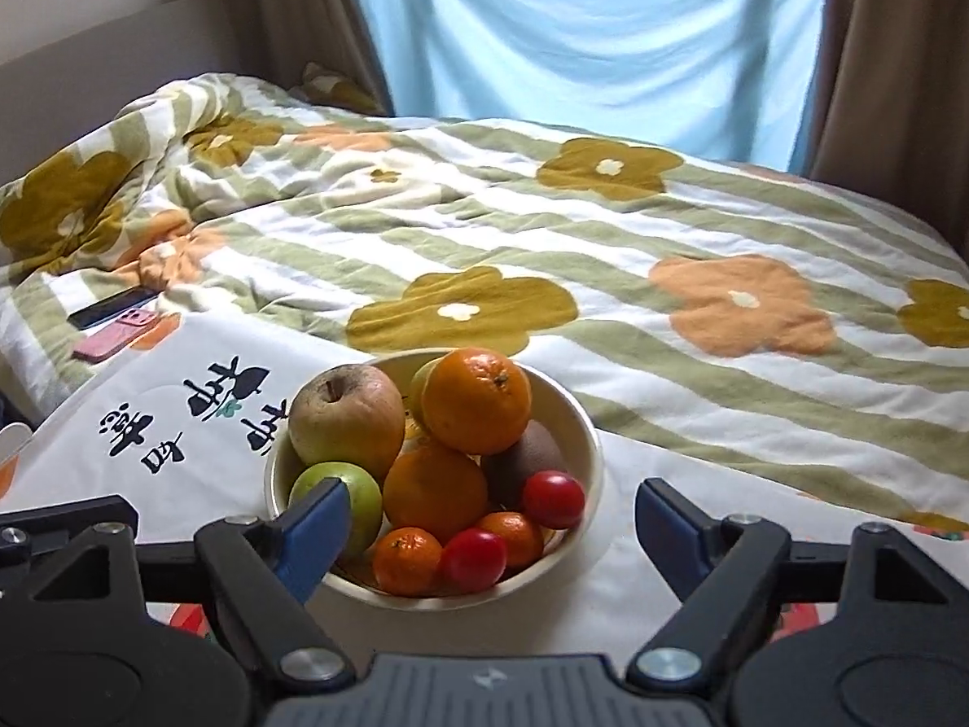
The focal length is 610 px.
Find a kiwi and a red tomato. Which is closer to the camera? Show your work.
Kiwi: pixel (537, 453), depth ~ 34.6 cm
Red tomato: pixel (550, 497), depth ~ 31.2 cm
Compare the depths: 31.2 < 34.6
Answer: red tomato
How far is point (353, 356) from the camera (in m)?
0.50
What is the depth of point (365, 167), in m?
1.19
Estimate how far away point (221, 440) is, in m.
0.41
